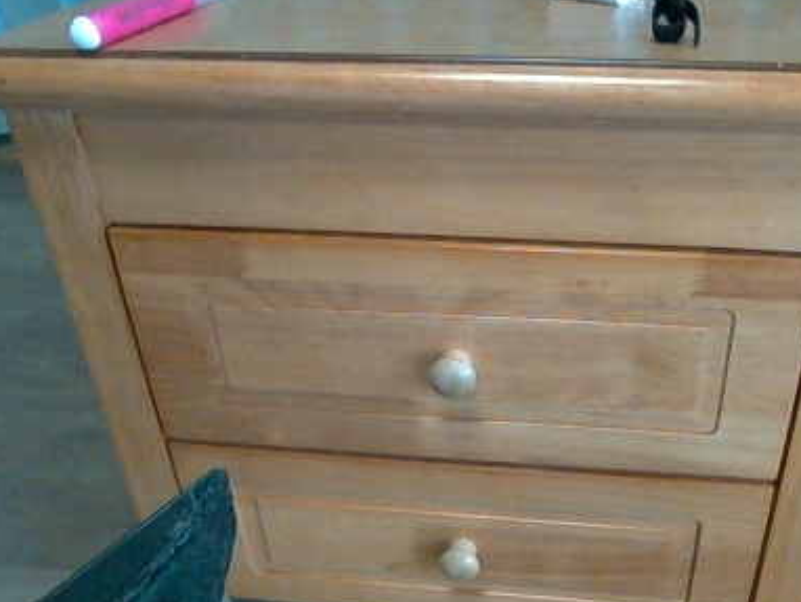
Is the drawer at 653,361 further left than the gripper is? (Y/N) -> N.
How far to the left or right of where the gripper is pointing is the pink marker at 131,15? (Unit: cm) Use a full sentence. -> For the fingers to line up with the pink marker at 131,15, the hand should shift 19.1 cm to the left.
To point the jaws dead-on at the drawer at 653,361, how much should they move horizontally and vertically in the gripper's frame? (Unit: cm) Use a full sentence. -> To center the drawer at 653,361 on the tool axis, the gripper moves 7.6 cm to the right and 18.0 cm down.
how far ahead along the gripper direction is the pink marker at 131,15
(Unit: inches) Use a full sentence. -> Along where the gripper points, the separation between its tips and the pink marker at 131,15 is 14.0 in.
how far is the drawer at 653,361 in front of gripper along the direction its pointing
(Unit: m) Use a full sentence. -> The axial distance from the jaws to the drawer at 653,361 is 0.295 m.
